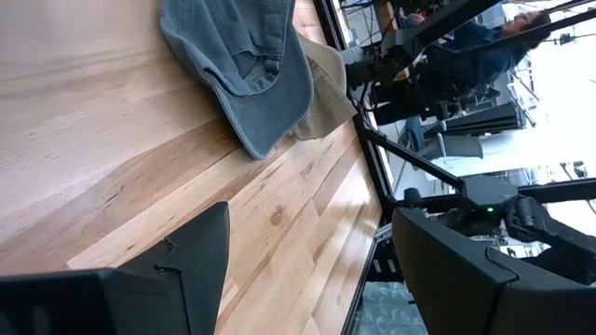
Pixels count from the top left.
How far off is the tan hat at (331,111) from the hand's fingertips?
Around 38.6 cm, I'd say.
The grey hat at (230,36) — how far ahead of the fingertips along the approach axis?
The grey hat at (230,36): 29.5 cm.
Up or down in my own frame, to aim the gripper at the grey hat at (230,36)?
Go up.
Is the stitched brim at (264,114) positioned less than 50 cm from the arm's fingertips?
Yes.
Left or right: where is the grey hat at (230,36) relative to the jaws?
Left.
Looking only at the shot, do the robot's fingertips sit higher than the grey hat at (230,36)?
No.
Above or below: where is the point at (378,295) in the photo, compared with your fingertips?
In the photo, the point at (378,295) is below the fingertips.
